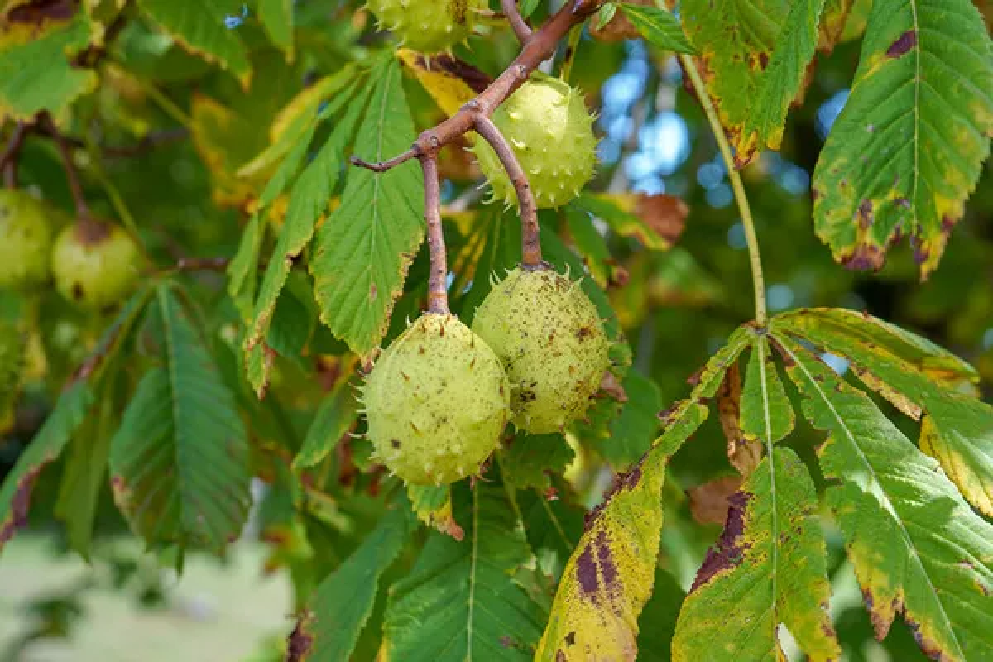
**Question:** Which is nearer to the camera, would you say: the green leaf at (373, 224) or the spiky green husk at (436, 402)? Answer in a sentence.
**Answer:** The spiky green husk is the nearer one.

**Question:** Ignore everything else; how wide is the spiky green husk at (436, 402)? Tell me briefly.
**Answer:** Something like 50 mm.

**Question:** Before I pick it up, is the green leaf at (373, 224) wider than 20 mm?
**Answer:** Yes.

